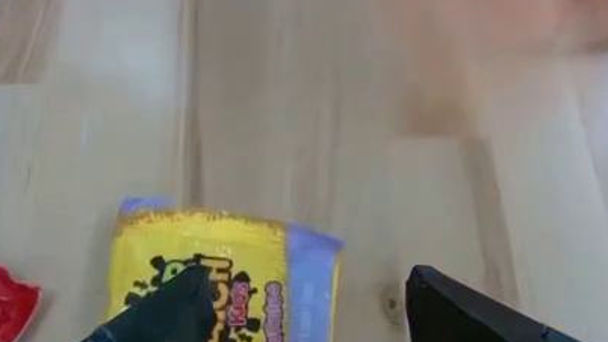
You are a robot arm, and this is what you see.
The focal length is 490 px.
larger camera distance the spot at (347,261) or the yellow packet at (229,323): The spot at (347,261).
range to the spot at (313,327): 6 inches.
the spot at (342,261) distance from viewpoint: 7 inches.
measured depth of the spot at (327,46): 8 inches.
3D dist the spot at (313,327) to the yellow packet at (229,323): 1 inch.
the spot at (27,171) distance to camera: 7 inches.
